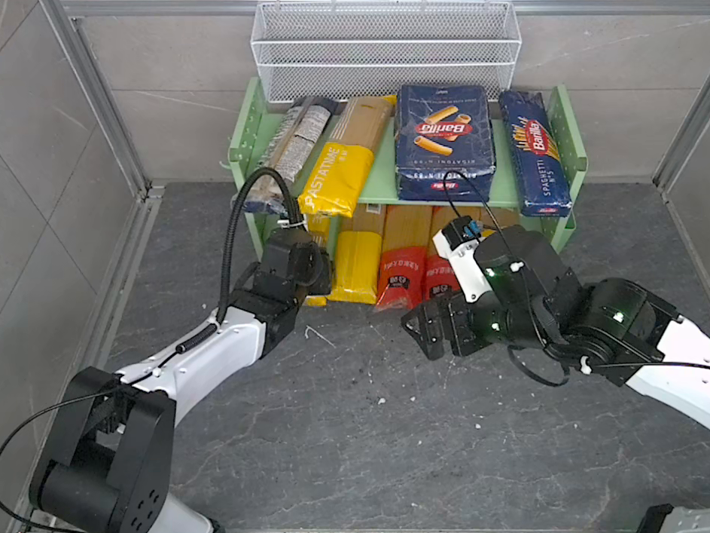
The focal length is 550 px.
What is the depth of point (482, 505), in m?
0.81
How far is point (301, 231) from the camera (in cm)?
77.8
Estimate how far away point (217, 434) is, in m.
0.88
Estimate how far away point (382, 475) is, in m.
0.84
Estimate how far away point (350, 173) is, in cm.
83.5
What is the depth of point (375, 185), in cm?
85.2
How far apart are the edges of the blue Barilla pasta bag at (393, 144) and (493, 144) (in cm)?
14.7
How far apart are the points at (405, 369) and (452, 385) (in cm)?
8.4
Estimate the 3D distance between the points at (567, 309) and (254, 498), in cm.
57.7
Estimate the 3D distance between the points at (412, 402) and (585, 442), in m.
0.28
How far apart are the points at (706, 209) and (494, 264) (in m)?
0.84
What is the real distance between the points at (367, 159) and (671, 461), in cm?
66.5
